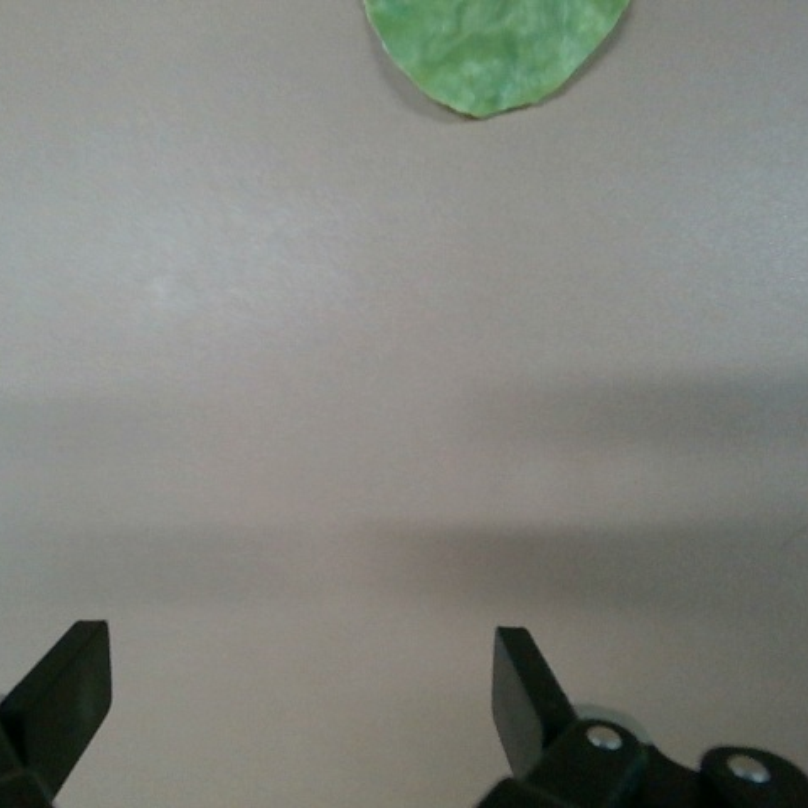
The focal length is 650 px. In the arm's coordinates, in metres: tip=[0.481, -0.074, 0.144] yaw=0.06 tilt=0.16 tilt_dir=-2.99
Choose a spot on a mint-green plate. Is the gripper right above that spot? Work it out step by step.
Mint-green plate: pixel (485, 58)
Going straight down, the gripper lands at: (372, 507)
Error right in the picture: about 0.053 m
Error up in the picture: about 0.200 m
Picture right, in the arm's axes = (cos(yaw), sin(yaw)) = (cos(0.06), sin(0.06)) = (0.998, 0.060)
Picture up, in the arm's axes = (-sin(yaw), cos(yaw)) = (-0.060, 0.998)
Move = error right * picture right + error up * picture up = 0.053 * (0.998, 0.060) + 0.200 * (-0.060, 0.998) = (0.041, 0.203) m
Target = tip + move = (0.481, -0.074) + (0.041, 0.203) = (0.522, 0.129) m
Length of the move = sqrt(0.041^2 + 0.203^2) = 0.207 m
Lined up (within 0.02 m)? 0.207 >= 0.02, so no
